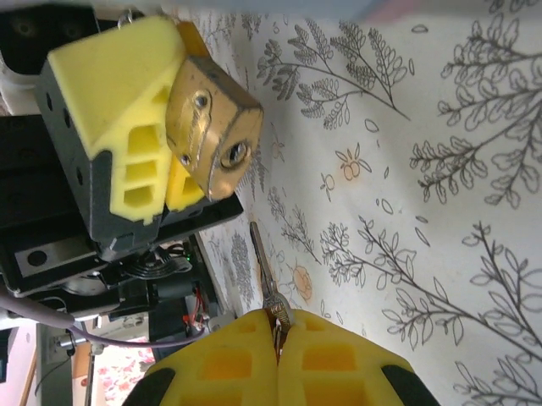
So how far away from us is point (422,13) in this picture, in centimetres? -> Approximately 7.3 centimetres
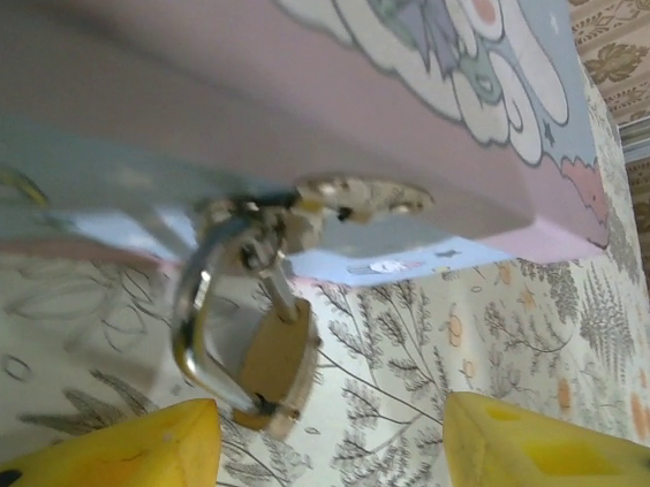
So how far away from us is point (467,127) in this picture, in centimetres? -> Approximately 6.2 centimetres
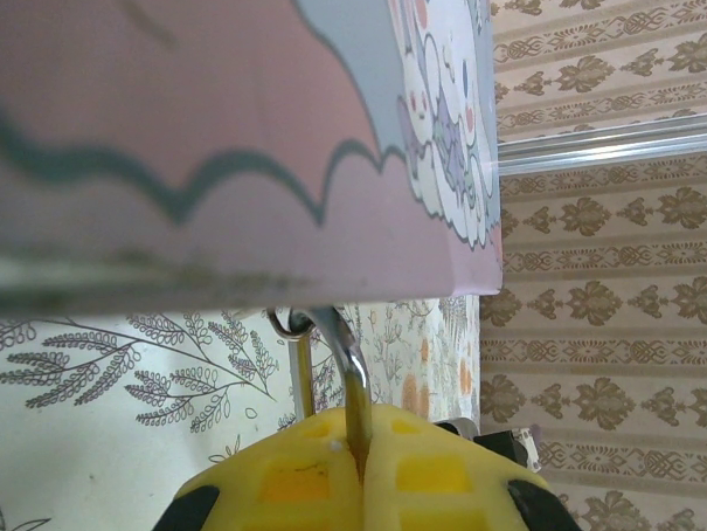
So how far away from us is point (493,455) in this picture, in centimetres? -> Approximately 7.0 centimetres
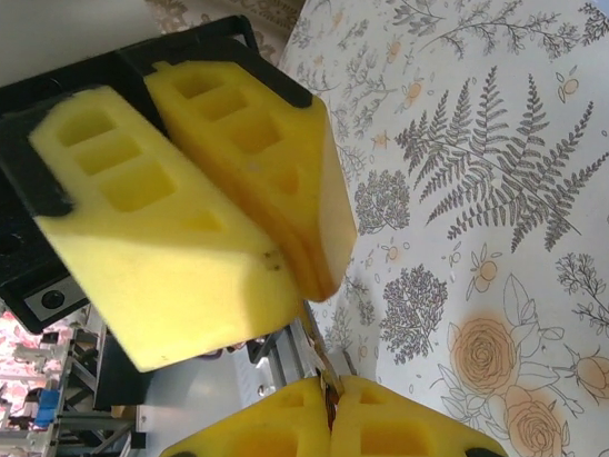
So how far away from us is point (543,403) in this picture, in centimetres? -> Approximately 18.4 centimetres
